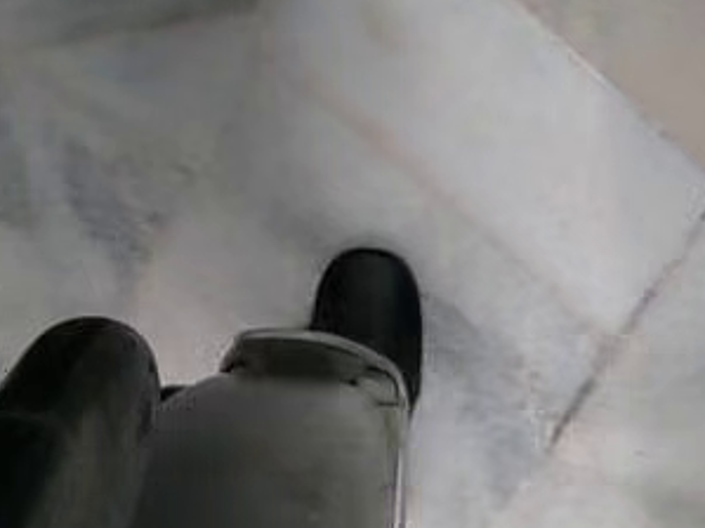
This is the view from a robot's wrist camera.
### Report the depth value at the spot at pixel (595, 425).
About 60.4 centimetres.

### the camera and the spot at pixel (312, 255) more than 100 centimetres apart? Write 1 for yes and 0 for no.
0

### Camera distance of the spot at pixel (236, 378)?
23.5 centimetres or so.

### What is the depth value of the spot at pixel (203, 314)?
Estimated at 61.2 centimetres.

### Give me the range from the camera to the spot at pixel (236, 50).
59.8 centimetres from the camera.

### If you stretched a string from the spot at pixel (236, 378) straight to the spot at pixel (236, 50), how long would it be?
Best guess: 40.0 centimetres.

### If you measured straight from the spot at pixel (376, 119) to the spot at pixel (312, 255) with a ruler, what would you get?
I get 9.4 centimetres.

